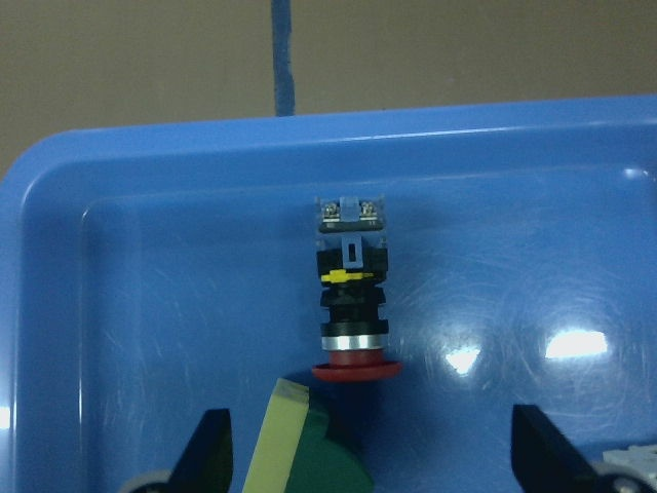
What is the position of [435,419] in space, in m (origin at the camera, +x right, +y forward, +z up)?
(0.048, 0.218, -0.078)

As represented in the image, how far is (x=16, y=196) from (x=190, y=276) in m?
0.08

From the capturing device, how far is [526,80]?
0.25m

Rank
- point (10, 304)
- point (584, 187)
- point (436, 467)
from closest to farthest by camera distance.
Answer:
point (10, 304)
point (436, 467)
point (584, 187)

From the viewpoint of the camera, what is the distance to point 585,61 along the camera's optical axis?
9.82 inches

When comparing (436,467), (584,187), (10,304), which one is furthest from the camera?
(584,187)

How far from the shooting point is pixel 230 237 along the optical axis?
23.0 cm

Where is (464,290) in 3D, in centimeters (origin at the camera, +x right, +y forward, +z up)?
(6.4, 22.8, -2.0)

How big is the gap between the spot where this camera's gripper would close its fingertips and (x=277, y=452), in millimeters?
37

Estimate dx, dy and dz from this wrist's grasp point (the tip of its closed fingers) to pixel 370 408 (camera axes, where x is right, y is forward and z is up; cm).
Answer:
(0.5, 5.9, -1.6)

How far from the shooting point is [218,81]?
244 millimetres

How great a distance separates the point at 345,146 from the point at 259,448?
5.03 inches

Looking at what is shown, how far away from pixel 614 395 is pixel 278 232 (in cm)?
17.5

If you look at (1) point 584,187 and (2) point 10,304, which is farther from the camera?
(1) point 584,187

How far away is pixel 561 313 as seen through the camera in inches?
8.91

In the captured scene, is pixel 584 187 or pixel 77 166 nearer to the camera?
pixel 77 166

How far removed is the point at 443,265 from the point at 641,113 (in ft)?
0.36

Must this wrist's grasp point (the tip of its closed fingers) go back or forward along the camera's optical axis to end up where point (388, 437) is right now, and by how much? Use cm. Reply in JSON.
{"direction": "forward", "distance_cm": 5.6}

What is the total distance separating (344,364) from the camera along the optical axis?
0.19 m

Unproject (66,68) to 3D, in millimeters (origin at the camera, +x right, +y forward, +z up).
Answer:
(-137, 244, 93)

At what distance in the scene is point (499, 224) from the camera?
0.764ft

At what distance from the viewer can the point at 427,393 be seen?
0.22 metres

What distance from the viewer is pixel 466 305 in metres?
0.23

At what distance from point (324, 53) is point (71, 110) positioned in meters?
0.13

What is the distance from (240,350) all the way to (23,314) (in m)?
0.09

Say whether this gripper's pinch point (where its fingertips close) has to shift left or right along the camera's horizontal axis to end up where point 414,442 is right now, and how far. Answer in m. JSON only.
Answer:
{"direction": "right", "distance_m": 0.025}
